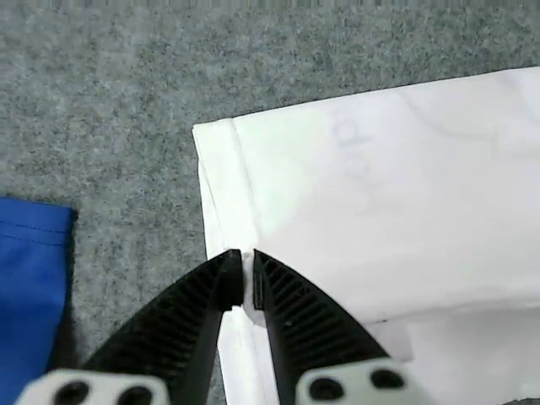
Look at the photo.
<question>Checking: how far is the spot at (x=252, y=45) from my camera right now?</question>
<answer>Close to 190 millimetres.</answer>
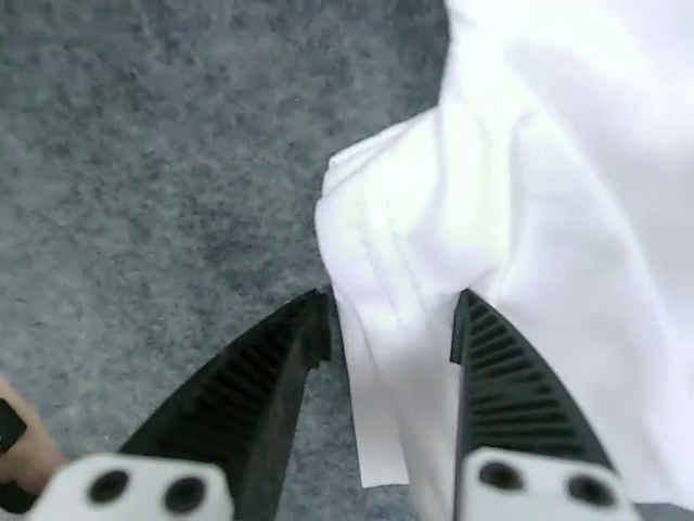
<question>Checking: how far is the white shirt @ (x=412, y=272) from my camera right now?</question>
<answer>Close to 115 millimetres.</answer>
